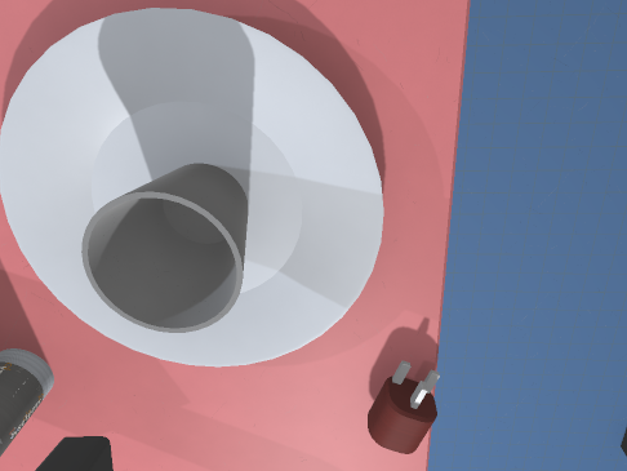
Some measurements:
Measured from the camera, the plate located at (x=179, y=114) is 28.7 cm away.
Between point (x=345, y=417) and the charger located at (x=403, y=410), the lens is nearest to the charger located at (x=403, y=410).
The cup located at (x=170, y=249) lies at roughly 30.5 cm from the camera.
